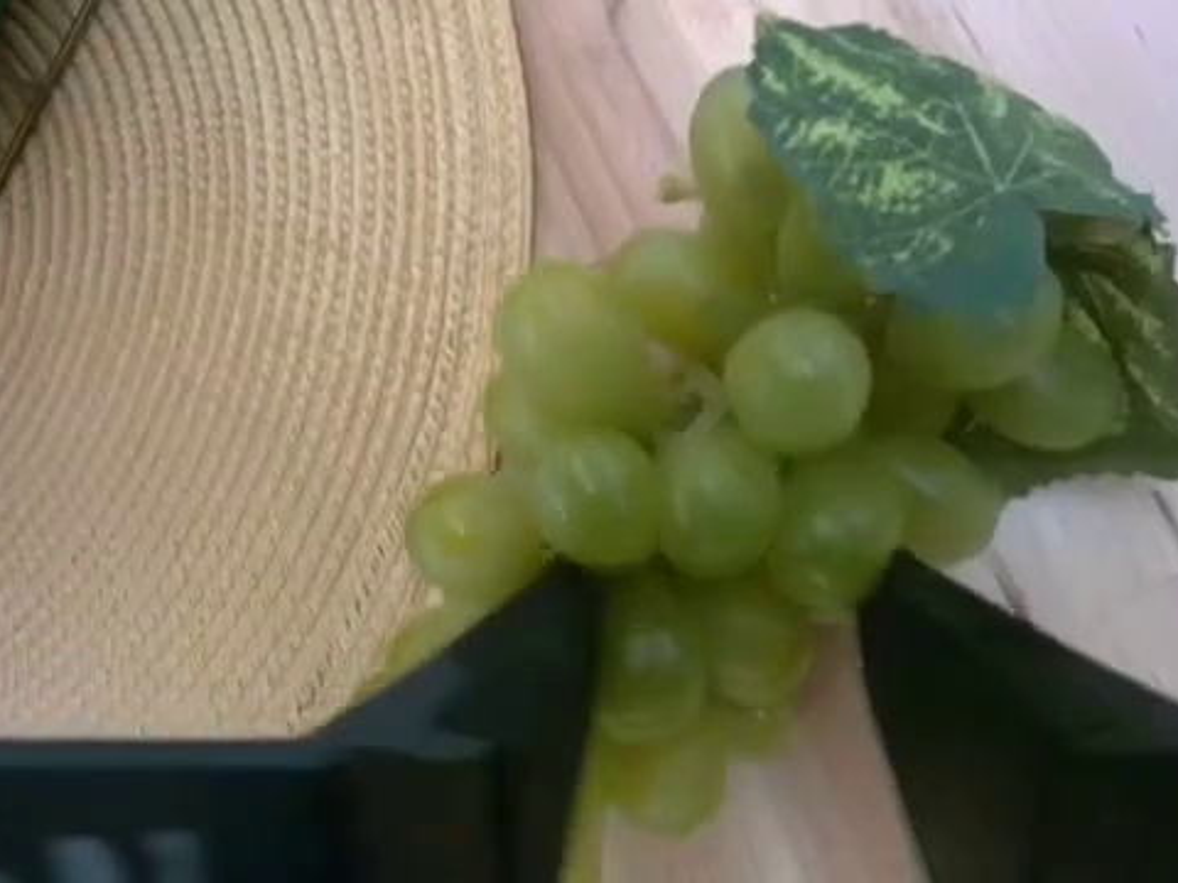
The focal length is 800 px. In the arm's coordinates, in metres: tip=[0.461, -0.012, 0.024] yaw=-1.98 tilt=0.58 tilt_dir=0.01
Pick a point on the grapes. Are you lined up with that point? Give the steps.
Grapes: at (764, 467)
Spot straight below the gripper: (726, 583)
Error right in the picture ~ 0.007 m
Error up in the picture ~ 0.014 m
Picture right, in the arm's axes = (cos(yaw), sin(yaw)) = (cos(-1.98), sin(-1.98)) = (-0.398, -0.917)
Picture up, in the arm's axes = (-sin(yaw), cos(yaw)) = (0.917, -0.398)
Move = error right * picture right + error up * picture up = 0.007 * (-0.398, -0.917) + 0.014 * (0.917, -0.398) = (0.010, -0.012) m
Goal = tip + move = (0.461, -0.012) + (0.010, -0.012) = (0.471, -0.024) m
Length of the move = sqrt(0.010**2 + (-0.012)**2) = 0.016 m
Lined up (within 0.02 m)? 0.016 < 0.02, so yes
